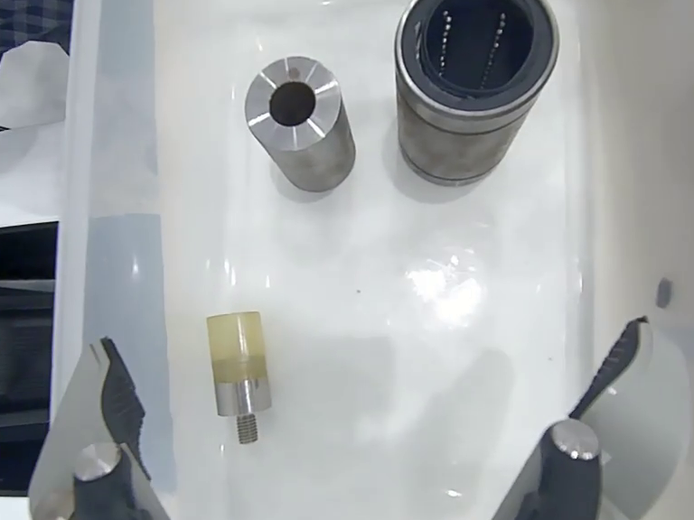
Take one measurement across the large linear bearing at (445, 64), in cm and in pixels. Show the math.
Actual size ~ 4.9 cm
Endpoints: (395, 36), (528, 111)
Size in pixels = sqrt((528 - 395)**2 + (111 - 36)**2) = 153 px
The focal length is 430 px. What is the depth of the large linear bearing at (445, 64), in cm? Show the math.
Distance from the camera = focal length * actual size / size in pixels = 430 * 4.9 / 153 = 13.8 cm
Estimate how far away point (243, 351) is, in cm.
19.4
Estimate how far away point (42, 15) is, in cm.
36.9
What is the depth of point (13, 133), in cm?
51.1
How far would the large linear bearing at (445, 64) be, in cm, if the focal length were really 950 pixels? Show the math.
Distance from the camera = focal length * actual size / size in pixels = 950 * 4.9 / 153 = 30.4 cm
